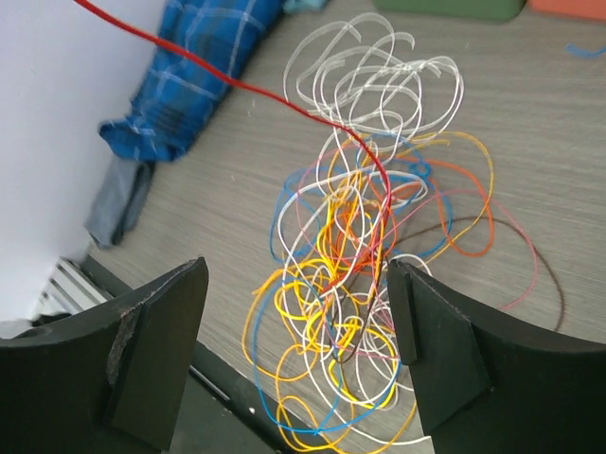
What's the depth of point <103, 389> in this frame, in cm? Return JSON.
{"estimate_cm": 7.5}
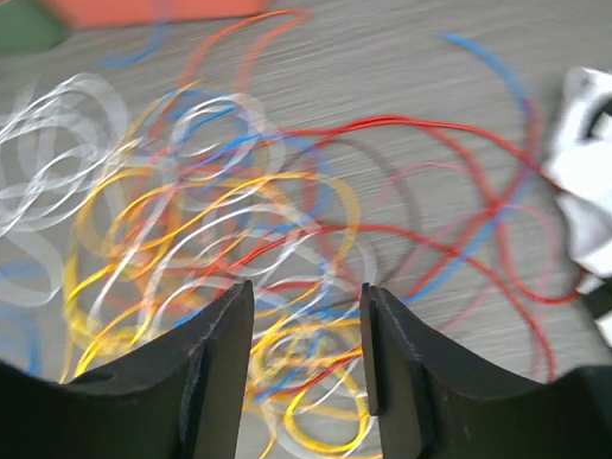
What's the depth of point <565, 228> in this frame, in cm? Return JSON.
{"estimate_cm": 31.9}
